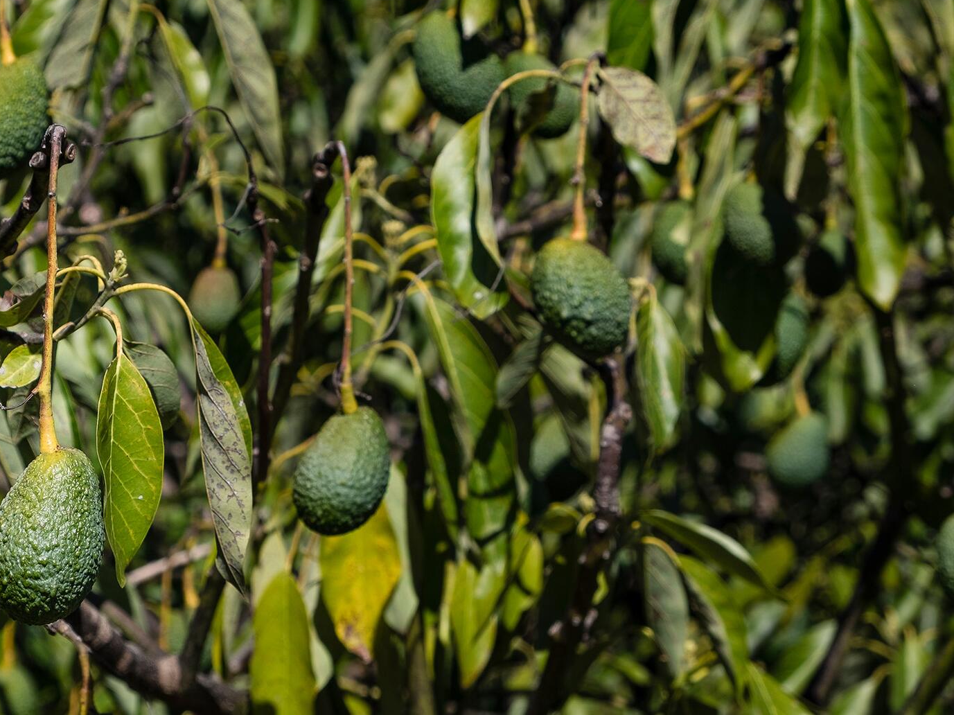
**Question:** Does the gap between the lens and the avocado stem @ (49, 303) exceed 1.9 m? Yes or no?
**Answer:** no

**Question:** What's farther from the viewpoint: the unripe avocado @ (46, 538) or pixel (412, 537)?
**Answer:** pixel (412, 537)

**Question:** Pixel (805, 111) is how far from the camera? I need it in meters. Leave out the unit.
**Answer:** 1.29

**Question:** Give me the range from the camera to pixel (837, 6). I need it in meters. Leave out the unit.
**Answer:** 1.31

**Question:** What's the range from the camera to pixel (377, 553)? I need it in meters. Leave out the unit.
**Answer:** 1.32

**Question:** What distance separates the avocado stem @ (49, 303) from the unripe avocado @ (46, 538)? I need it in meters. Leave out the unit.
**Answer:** 0.12

